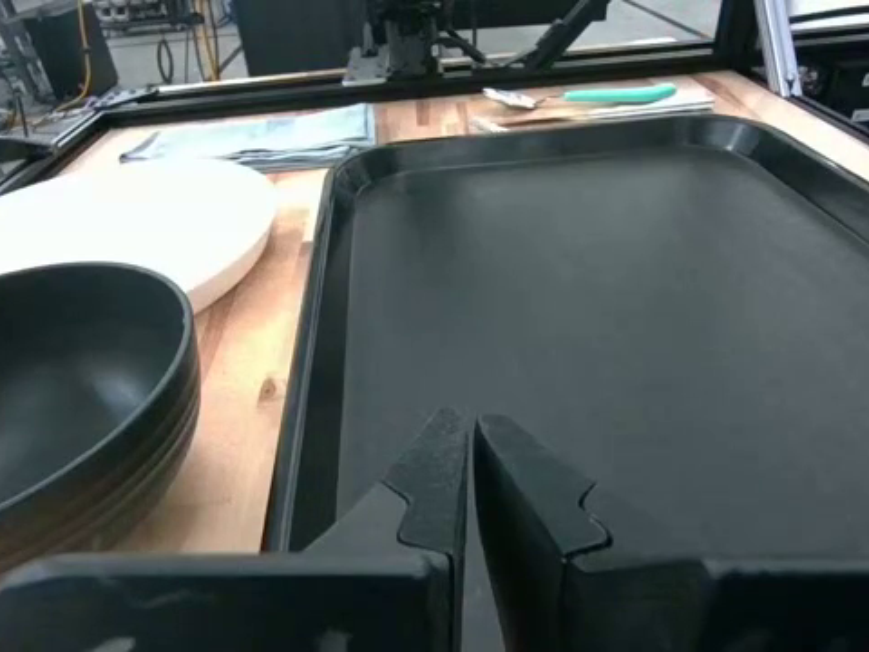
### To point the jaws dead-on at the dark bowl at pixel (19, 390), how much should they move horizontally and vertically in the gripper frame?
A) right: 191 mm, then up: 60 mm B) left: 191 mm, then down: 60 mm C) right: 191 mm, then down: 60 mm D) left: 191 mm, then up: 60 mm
B

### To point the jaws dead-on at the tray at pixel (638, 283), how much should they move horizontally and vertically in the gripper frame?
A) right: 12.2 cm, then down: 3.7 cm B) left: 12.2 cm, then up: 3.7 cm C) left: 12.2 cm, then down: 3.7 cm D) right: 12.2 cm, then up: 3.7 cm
A

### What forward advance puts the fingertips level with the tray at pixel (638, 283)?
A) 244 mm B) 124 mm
A

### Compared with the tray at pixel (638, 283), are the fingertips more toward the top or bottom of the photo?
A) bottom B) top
A

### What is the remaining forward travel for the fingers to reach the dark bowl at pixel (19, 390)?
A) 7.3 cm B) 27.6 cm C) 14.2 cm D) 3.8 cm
C

